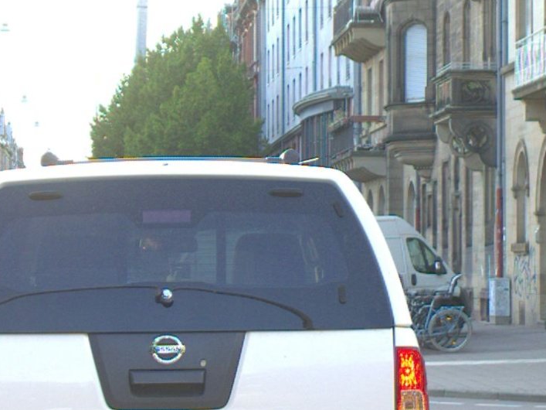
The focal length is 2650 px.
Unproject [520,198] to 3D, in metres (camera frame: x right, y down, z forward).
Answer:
(5.50, -0.14, 59.42)

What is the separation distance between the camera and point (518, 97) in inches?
2261

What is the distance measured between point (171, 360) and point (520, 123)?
49.4 m

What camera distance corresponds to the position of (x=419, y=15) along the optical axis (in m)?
68.6

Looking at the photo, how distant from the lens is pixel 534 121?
182 ft

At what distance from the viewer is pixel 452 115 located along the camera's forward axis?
6776 centimetres

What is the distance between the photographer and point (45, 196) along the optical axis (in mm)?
8626

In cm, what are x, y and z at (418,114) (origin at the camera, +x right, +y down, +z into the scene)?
(376, -230, 6862)

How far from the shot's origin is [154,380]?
27.4 feet

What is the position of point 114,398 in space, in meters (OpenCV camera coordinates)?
(-0.50, 0.60, 8.35)

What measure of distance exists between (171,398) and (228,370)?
205mm

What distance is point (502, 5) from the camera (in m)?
60.5

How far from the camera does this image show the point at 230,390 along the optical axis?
27.4 feet

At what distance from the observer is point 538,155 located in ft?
181
